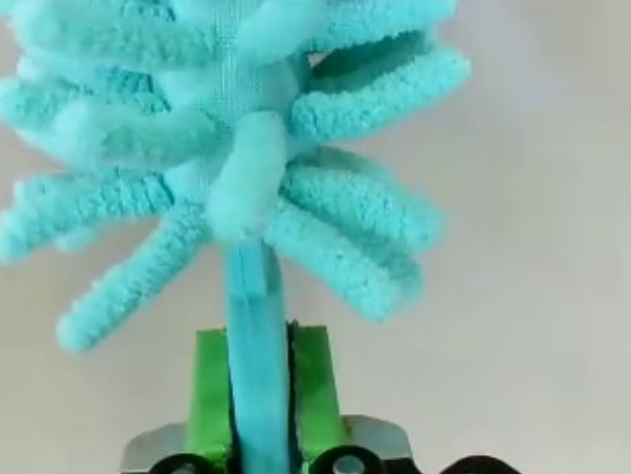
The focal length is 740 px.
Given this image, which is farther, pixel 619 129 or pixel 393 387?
pixel 393 387

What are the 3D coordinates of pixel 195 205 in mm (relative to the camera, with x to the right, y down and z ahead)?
(-20, -5, 119)

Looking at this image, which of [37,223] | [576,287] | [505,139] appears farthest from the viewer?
[576,287]

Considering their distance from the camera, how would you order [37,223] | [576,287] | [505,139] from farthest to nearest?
1. [576,287]
2. [505,139]
3. [37,223]

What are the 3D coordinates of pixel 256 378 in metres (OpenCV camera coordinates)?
(-0.010, 0.024, 0.123)

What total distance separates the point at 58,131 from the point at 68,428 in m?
0.150

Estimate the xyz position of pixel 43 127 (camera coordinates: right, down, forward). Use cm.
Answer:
(-4.4, -1.8, 11.4)

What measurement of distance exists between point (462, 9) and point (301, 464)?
132 millimetres

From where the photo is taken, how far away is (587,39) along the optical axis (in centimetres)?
20.0

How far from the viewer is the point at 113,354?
22.1 centimetres

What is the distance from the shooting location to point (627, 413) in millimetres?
255

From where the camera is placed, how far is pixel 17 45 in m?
0.183

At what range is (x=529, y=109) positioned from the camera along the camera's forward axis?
0.678ft

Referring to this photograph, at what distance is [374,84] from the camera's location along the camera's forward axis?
0.397 ft

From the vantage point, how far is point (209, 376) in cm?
12.9

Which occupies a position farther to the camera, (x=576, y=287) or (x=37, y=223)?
(x=576, y=287)

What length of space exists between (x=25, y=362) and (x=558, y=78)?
0.183 m

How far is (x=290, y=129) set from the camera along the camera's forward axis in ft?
0.391

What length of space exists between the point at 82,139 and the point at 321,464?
0.198 feet

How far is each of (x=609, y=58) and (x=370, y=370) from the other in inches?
4.76

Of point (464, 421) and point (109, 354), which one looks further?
point (464, 421)

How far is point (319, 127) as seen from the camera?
0.120 meters
